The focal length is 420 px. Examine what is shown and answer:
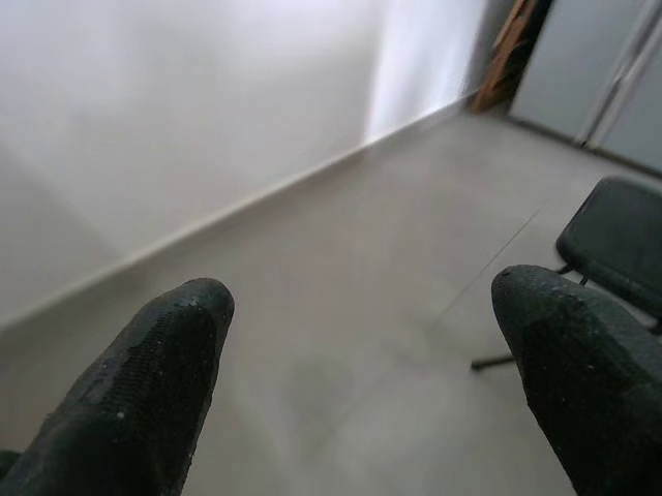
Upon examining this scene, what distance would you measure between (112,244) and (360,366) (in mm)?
608

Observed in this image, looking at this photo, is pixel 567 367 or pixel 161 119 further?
pixel 161 119

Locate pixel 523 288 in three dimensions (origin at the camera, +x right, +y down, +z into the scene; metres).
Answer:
(0.039, 0.008, 0.086)

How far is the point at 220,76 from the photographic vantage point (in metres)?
0.898

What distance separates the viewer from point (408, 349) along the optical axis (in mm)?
973

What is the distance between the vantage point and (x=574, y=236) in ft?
2.600

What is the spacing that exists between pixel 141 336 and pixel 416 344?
0.966 meters

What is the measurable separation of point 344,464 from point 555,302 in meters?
0.832

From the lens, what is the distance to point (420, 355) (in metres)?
0.965

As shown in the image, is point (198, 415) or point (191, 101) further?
point (191, 101)

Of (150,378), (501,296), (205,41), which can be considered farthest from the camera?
(205,41)

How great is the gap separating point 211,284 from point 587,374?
0.280 feet

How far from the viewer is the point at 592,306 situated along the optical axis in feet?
0.238

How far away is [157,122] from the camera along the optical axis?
85.0cm

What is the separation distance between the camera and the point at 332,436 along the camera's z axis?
0.830 meters

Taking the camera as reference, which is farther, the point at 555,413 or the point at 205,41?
the point at 205,41

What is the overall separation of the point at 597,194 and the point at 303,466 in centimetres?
80.7

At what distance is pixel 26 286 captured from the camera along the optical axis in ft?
2.726

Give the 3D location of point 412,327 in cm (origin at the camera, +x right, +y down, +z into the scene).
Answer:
(18.7, 19.2, 102.1)

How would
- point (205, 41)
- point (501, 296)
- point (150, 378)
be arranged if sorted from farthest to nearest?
1. point (205, 41)
2. point (501, 296)
3. point (150, 378)

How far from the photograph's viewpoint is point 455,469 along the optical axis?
2.676 ft

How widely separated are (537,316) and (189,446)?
72mm

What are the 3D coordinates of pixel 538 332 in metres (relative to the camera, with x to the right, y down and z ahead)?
(0.039, 0.016, 0.081)
